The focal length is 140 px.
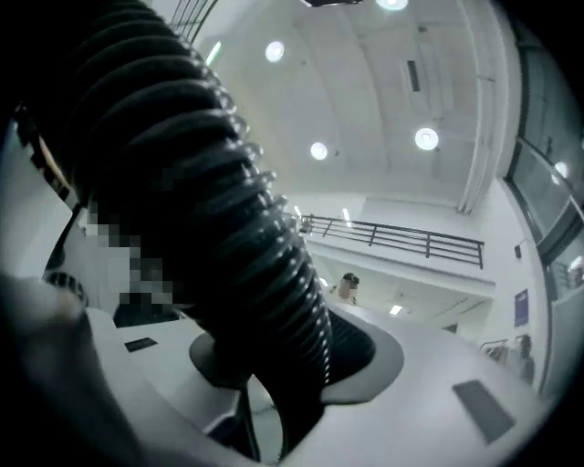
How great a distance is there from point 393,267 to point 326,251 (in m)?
1.531

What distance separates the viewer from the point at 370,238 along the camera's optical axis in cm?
313.5

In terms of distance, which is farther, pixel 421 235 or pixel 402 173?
pixel 402 173

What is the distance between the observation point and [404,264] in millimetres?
2200

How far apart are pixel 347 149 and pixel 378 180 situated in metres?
1.456

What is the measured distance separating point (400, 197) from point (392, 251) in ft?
6.298

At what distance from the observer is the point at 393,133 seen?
2902mm

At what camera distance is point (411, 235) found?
264.2 centimetres

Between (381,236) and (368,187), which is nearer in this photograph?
(381,236)

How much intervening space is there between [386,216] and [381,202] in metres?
0.689

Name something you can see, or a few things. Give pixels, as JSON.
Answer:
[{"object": "ribbed hose", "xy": [227, 228]}]

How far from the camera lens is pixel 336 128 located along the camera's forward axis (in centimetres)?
364.8

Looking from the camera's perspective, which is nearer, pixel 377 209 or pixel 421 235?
pixel 421 235

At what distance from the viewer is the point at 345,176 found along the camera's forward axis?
15.456 feet

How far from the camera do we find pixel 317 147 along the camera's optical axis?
388.2 cm

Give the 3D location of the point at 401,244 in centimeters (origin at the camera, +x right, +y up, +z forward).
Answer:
(236.8, -22.6, 266.1)

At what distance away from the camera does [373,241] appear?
9.933 feet

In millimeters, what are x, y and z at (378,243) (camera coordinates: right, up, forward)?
(1906, -211, 2909)
